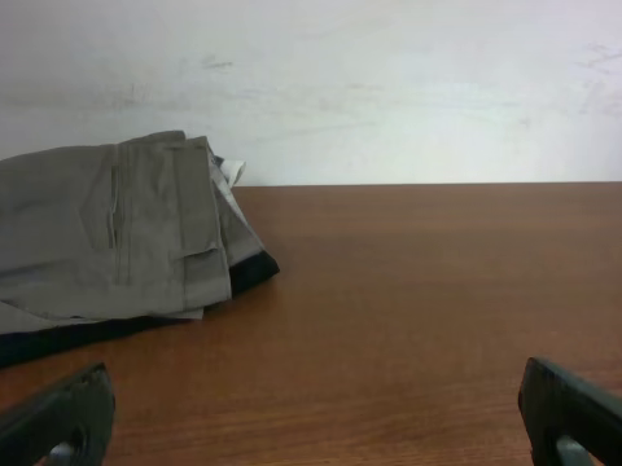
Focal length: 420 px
Query: Which is nearer to us in this shot, the spot at (568, 366) or the spot at (375, 33)?
Result: The spot at (568, 366).
Query: Next: the spot at (550, 302) or the spot at (511, 404), which is closer to the camera?
Result: The spot at (511, 404).
Query: depth from camera for the spot at (22, 398)
In millimetres, please.
Result: 297 mm.
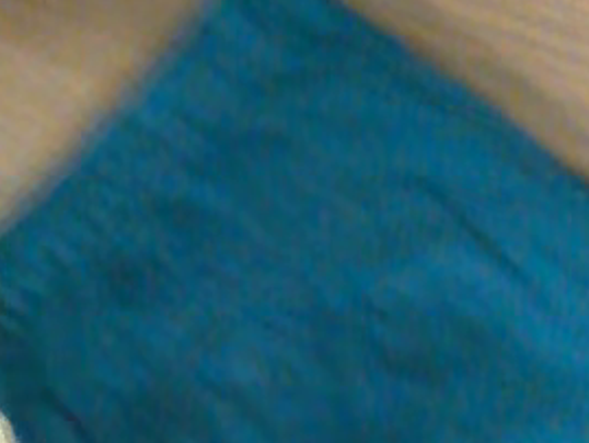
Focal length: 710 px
Query: depth from camera for the spot at (259, 139)
In millimetres, please.
Result: 314 mm.
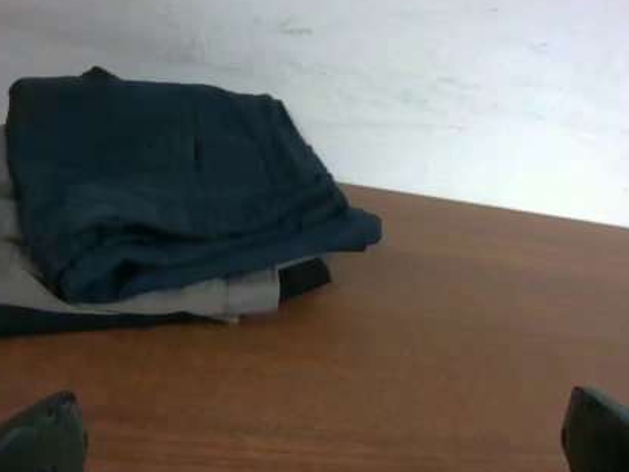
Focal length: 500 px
Query: depth from camera for the spot at (292, 148)
In millimetres, please.
Result: 481 mm.
